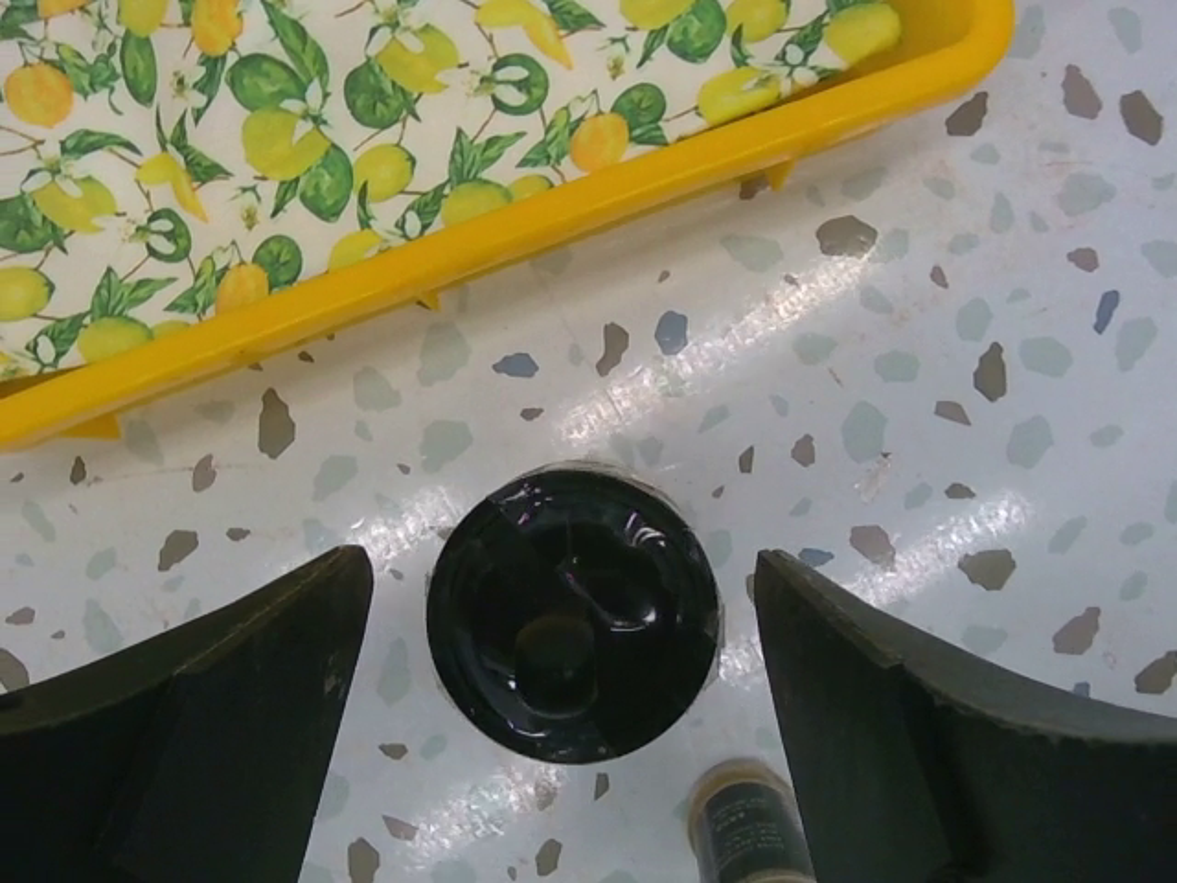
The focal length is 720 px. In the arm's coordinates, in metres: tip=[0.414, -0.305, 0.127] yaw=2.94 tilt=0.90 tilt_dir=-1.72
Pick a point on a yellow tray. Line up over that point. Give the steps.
Yellow tray: at (953, 37)
Going straight down, the gripper lands at: (560, 565)
Offset right in the picture: about 0.105 m
Offset up in the picture: about 0.144 m
Picture right, in the arm's axes = (cos(yaw), sin(yaw)) = (cos(2.94), sin(2.94)) = (-0.980, 0.200)
Picture up, in the arm's axes = (-sin(yaw), cos(yaw)) = (-0.200, -0.980)
Move = offset right * picture right + offset up * picture up = 0.105 * (-0.980, 0.200) + 0.144 * (-0.200, -0.980) = (-0.132, -0.120) m
Goal = tip + move = (0.414, -0.305) + (-0.132, -0.120) = (0.282, -0.425) m
Distance to move = sqrt((-0.132)^2 + (-0.120)^2) = 0.178 m
Lined up before the move (within 0.02 m)? 0.178 >= 0.02, so no
